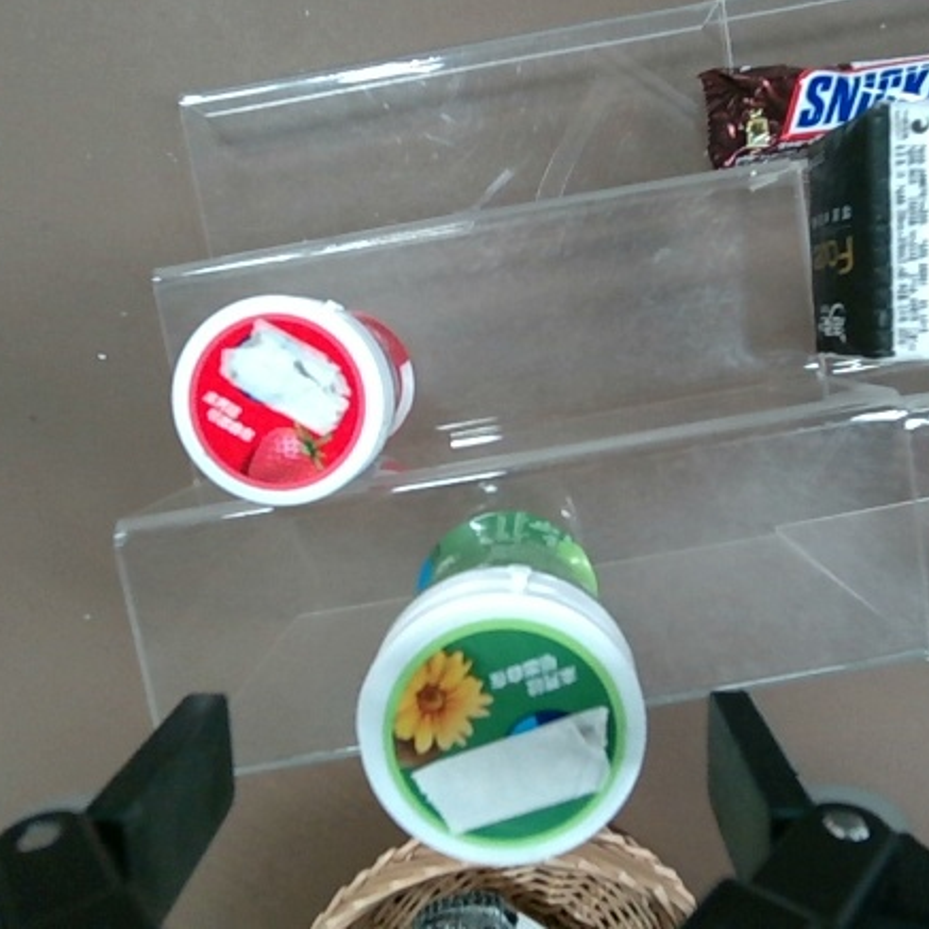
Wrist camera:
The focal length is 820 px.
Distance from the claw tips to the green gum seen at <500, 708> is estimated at 0.006 m.
